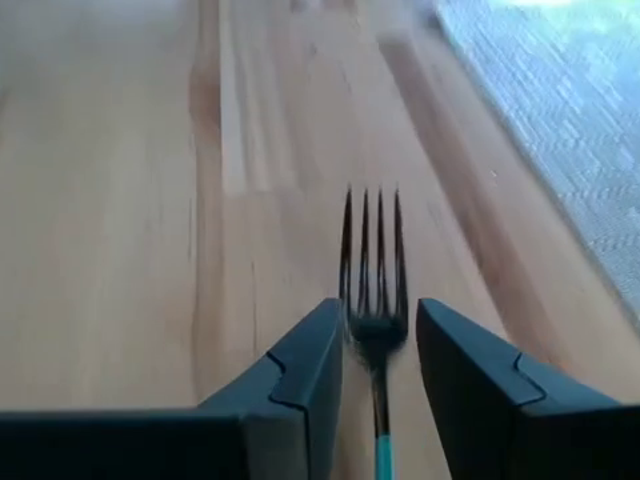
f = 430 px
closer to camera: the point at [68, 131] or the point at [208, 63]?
The point at [68, 131] is closest.

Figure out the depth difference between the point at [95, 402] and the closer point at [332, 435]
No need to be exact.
Looks like 4 cm.

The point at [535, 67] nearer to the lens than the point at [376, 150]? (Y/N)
N.

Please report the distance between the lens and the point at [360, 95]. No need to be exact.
I'd estimate 22 cm.

